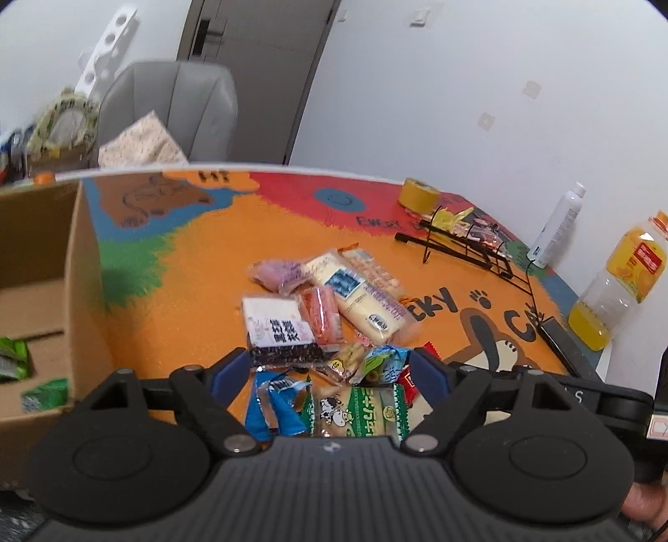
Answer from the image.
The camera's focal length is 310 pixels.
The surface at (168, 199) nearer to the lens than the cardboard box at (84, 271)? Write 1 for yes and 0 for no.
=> 0
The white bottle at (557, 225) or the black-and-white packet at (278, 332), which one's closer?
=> black-and-white packet
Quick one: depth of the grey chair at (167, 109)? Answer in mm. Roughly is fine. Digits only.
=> 814
